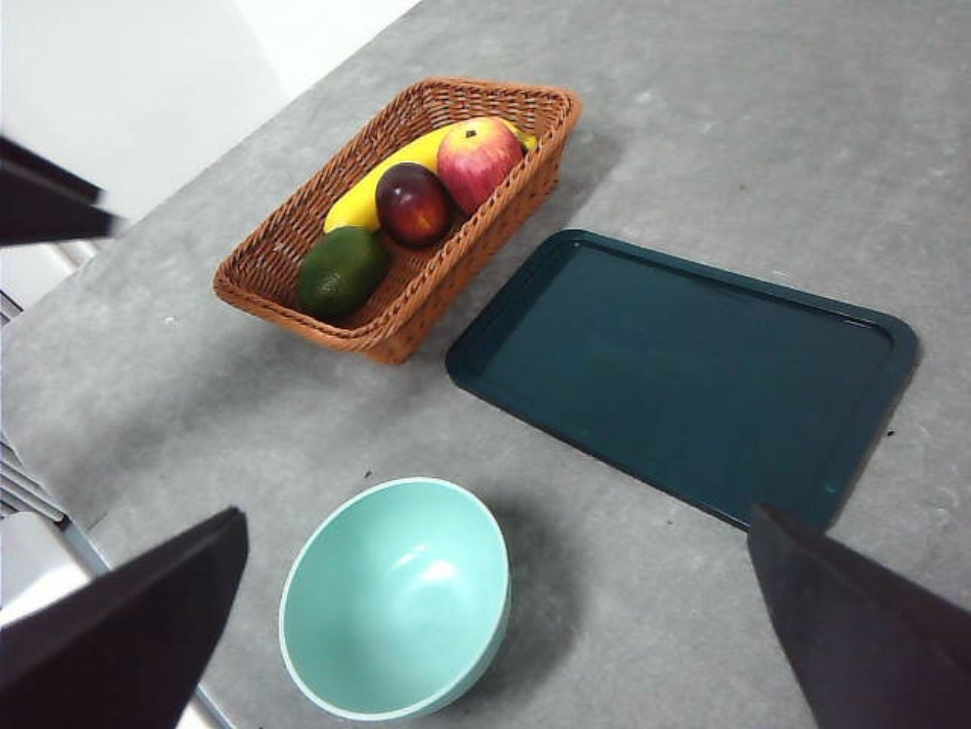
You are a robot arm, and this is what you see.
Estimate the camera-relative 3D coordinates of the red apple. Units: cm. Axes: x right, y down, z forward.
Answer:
-1.4, -15.5, 52.4
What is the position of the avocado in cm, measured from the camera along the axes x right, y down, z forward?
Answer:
-11.9, -6.9, 52.6
